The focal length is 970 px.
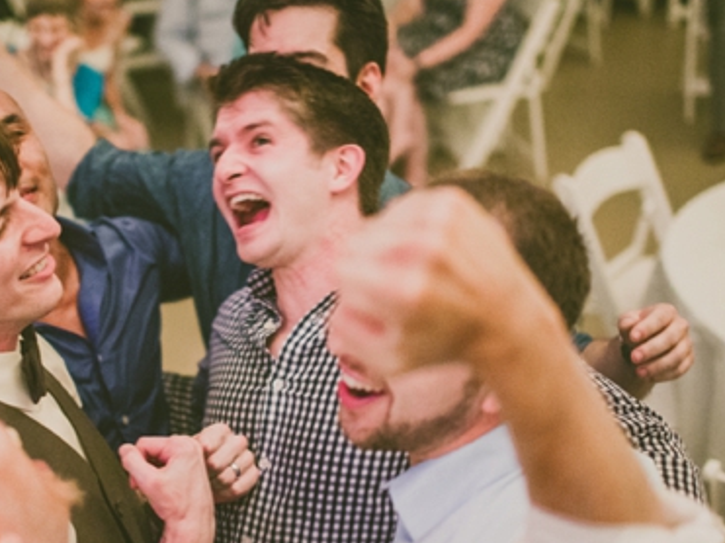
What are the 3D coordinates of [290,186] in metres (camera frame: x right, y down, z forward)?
(-0.12, -0.13, 1.54)

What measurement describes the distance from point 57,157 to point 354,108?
2.35 ft

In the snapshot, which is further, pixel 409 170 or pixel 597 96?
pixel 597 96

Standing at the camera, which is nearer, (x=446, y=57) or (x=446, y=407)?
(x=446, y=407)

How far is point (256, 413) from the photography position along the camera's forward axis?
139 centimetres

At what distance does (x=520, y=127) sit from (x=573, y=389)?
5.39 metres

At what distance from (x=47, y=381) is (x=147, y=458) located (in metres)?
0.22

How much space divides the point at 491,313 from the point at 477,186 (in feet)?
2.24

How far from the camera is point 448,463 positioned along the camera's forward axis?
989mm

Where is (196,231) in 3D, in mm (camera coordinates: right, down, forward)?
(-315, -76, 1827)

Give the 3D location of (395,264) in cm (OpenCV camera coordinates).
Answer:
(2, 0, 48)

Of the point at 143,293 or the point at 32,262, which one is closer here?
the point at 32,262

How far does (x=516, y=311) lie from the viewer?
0.52 m

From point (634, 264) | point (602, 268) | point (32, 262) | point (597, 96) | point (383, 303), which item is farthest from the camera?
point (597, 96)

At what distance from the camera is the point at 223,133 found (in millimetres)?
1603

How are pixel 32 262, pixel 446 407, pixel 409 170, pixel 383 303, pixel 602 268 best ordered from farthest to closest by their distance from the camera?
pixel 409 170, pixel 602 268, pixel 32 262, pixel 446 407, pixel 383 303

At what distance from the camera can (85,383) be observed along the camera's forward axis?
1.57 metres

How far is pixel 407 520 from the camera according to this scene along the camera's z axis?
3.32 ft

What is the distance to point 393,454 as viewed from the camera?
50.2 inches

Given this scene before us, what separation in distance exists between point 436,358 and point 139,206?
1517mm

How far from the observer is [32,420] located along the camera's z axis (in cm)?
125

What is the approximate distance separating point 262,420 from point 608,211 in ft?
12.0

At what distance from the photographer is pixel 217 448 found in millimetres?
1263
